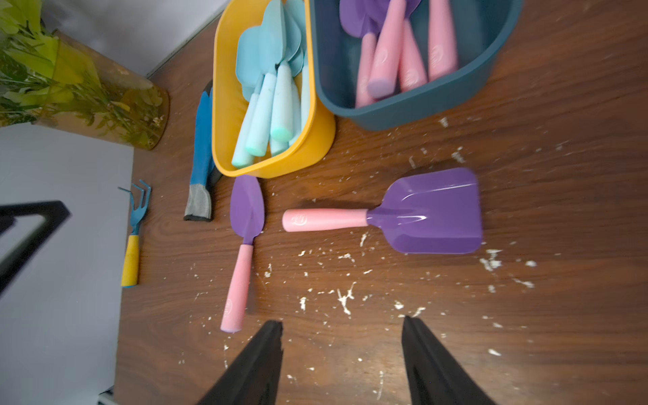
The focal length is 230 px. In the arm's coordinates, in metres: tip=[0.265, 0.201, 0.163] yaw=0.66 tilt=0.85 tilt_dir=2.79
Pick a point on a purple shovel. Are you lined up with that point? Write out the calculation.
Purple shovel: at (428, 213)
Spot straight below the gripper: (415, 293)
Error right in the picture ≈ 0.020 m
Error up in the picture ≈ 0.068 m
Picture right, in the arm's axes = (cos(yaw), sin(yaw)) = (cos(0.66), sin(0.66)) = (0.790, 0.613)
Picture up, in the arm's axes = (-sin(yaw), cos(yaw)) = (-0.613, 0.790)
Move = error right · picture right + error up · picture up = 0.020 · (0.790, 0.613) + 0.068 · (-0.613, 0.790) = (-0.026, 0.066) m
New position = tip + move = (0.265, 0.201) + (-0.026, 0.066) = (0.239, 0.267) m
Length of the move = √((-0.026)² + 0.066²) = 0.071 m
Lined up (within 0.02 m)? 0.071 ≥ 0.02, so no
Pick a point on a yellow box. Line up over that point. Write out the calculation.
Yellow box: at (241, 16)
Spot straight below the gripper: (415, 293)
Error right in the picture ≈ -0.200 m
Error up in the picture ≈ 0.348 m
Picture right, in the arm's axes = (cos(yaw), sin(yaw)) = (cos(0.66), sin(0.66)) = (0.790, 0.613)
Picture up, in the arm's axes = (-sin(yaw), cos(yaw)) = (-0.613, 0.790)
Move = error right · picture right + error up · picture up = -0.200 · (0.790, 0.613) + 0.348 · (-0.613, 0.790) = (-0.371, 0.152) m
New position = tip + move = (0.265, 0.201) + (-0.371, 0.152) = (-0.106, 0.353) m
Length of the move = √((-0.371)² + 0.152²) = 0.401 m
Lined up before the move (within 0.02 m)? 0.401 ≥ 0.02, so no
